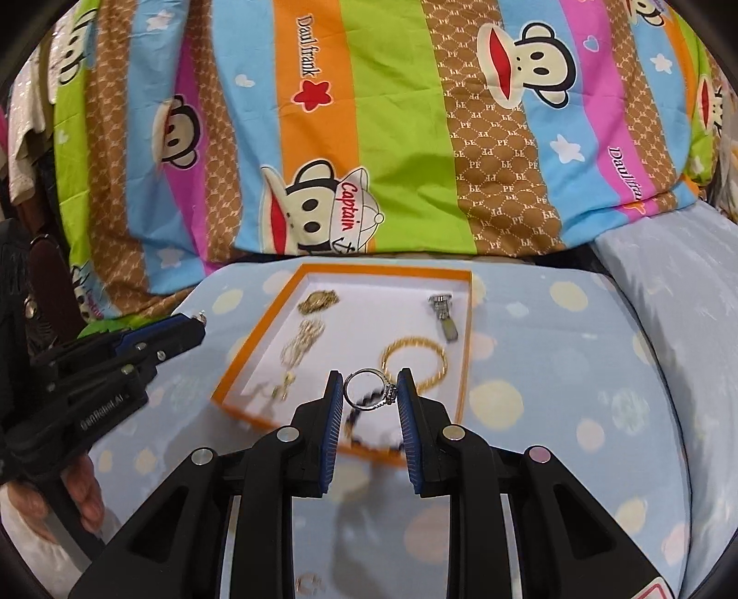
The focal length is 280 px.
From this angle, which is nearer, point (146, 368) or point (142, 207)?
point (146, 368)

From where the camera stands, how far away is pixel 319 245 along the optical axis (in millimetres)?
440

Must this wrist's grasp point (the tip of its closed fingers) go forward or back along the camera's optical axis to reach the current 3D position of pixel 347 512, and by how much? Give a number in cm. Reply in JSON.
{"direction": "forward", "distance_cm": 3.8}

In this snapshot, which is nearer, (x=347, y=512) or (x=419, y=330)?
(x=347, y=512)

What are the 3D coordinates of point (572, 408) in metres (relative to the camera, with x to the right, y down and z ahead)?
(0.170, 0.083, 0.186)

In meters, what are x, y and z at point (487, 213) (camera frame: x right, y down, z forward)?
(0.168, -0.141, 0.370)

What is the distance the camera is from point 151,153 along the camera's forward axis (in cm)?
37.2

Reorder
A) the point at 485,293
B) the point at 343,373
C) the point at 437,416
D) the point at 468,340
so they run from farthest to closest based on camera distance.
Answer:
the point at 485,293 > the point at 343,373 > the point at 468,340 > the point at 437,416

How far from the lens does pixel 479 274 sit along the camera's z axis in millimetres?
330

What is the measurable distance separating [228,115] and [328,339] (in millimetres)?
487

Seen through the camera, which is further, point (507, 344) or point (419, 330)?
point (419, 330)

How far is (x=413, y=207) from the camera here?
0.426 meters

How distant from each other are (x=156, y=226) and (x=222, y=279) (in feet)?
0.800

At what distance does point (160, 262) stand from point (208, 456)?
0.629 meters

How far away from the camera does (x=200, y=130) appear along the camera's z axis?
46.5cm

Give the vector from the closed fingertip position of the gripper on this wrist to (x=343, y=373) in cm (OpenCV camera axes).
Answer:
(-2.6, 2.2, 13.0)

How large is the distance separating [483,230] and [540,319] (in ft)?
0.622

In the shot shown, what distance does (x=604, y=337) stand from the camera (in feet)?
0.738

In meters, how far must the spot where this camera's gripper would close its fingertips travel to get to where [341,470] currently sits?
0.108

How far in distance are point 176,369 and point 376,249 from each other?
1.091ft

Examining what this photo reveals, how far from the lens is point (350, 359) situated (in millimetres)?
271

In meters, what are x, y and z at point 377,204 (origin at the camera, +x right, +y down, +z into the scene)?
(0.011, -0.170, 0.436)

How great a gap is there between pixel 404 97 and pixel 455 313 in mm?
358

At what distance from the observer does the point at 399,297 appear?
0.320 meters

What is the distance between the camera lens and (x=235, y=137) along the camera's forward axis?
42.5 centimetres

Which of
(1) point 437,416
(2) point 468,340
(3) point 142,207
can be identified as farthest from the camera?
(3) point 142,207

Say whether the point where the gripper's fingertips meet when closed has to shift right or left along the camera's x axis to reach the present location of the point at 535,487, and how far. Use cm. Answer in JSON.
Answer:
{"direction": "right", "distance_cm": 4.0}
